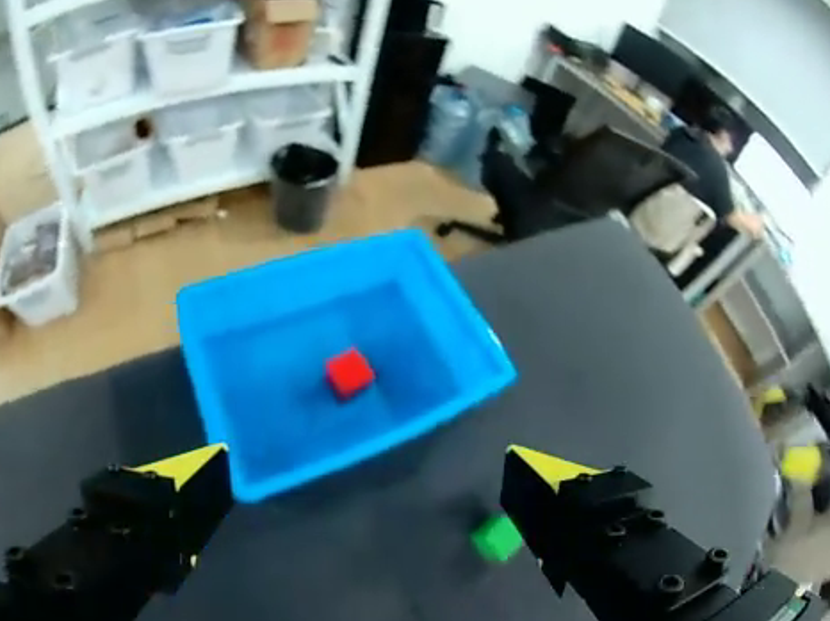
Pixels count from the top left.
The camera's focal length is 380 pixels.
Operator: Test: the red cube at pixel 348,370 width greater than 7 centimetres? Yes or no?
Robot: no
